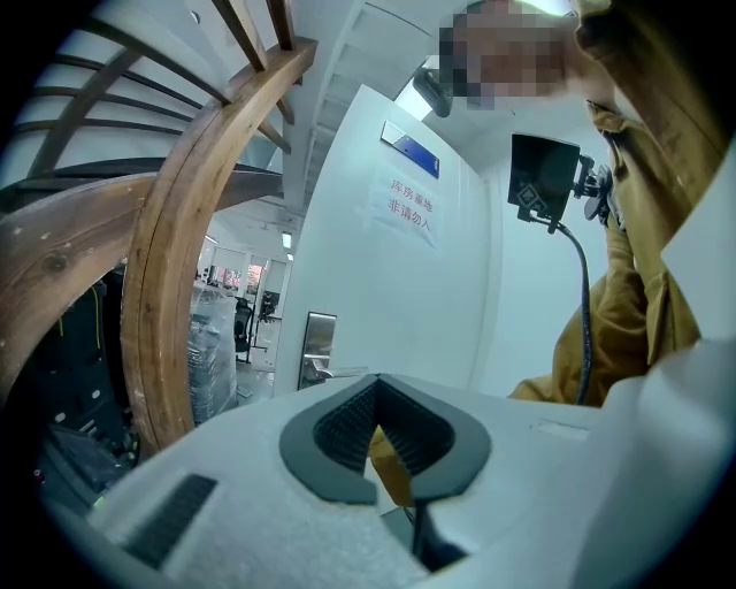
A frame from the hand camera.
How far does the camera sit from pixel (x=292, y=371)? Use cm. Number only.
38.0
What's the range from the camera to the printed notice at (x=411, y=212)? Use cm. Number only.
53.9
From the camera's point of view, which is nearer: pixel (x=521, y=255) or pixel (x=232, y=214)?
pixel (x=521, y=255)
